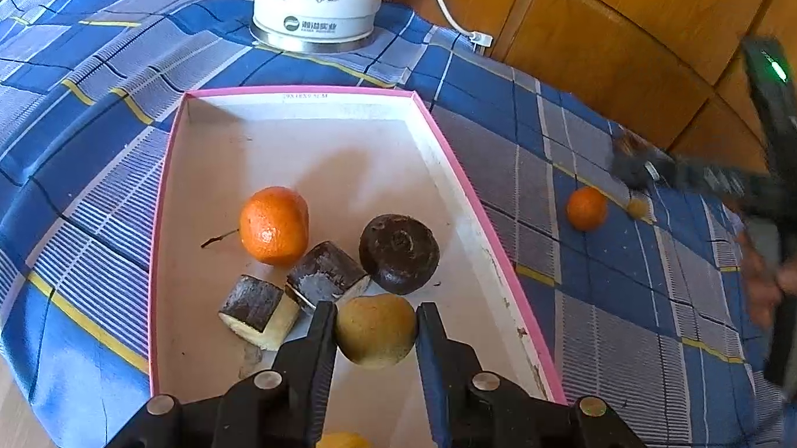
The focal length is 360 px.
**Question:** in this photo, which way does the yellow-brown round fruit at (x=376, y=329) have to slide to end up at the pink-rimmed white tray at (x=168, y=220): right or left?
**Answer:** Left

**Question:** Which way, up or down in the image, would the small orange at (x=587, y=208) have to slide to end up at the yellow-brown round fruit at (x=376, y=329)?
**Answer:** Down

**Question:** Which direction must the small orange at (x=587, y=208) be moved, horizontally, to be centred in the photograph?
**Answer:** Left

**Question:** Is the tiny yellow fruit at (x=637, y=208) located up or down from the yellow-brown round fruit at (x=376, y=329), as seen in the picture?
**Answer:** Up

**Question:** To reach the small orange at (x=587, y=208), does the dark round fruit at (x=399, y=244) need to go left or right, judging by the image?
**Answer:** Right

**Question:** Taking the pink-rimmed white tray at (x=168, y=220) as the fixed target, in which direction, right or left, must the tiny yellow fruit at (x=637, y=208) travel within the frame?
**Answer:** Left

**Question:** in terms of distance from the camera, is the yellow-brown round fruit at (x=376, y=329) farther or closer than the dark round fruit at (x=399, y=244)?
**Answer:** Closer

